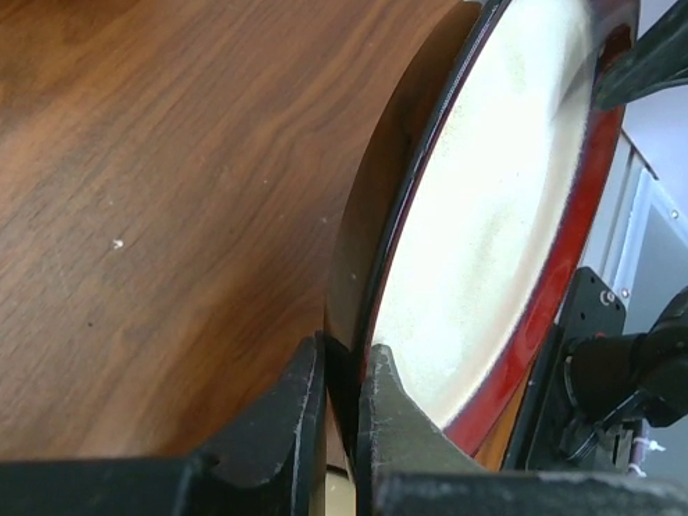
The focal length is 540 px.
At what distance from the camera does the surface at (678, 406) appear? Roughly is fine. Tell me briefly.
About 32 centimeters.
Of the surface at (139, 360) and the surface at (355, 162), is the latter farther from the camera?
yes
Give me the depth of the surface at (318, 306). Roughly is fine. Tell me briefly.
It's roughly 32 centimeters from the lens.
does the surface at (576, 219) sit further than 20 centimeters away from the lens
yes
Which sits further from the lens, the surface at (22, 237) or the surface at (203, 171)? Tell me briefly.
The surface at (203, 171) is further away.
